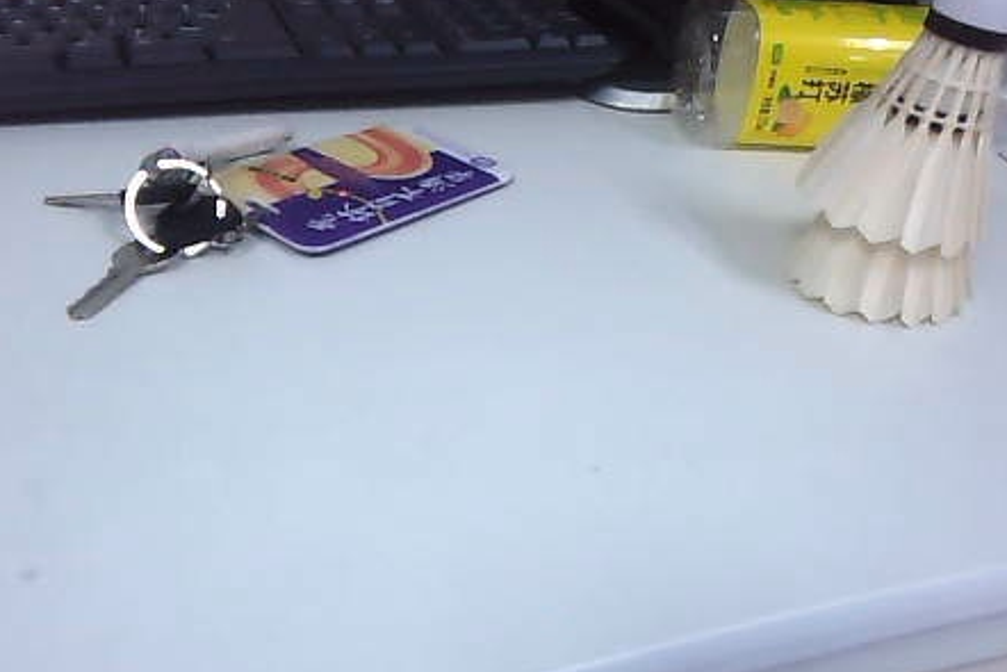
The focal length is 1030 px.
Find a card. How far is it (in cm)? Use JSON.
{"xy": [326, 194], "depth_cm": 38.6}
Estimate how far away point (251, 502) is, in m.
0.255
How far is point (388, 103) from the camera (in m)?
0.481
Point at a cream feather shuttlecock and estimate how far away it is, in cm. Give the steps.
Position in the image: (894, 181)
Edge pixels: (867, 316), (932, 6)
Apparent size = sqrt((932 - 867)^2 + (316 - 6)^2) = 317 px
Physical size: about 9.8 cm
Distance from the camera = focal length * physical size / apparent size = 1030 * 9.8 / 317 = 31.8 cm
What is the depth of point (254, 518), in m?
0.251
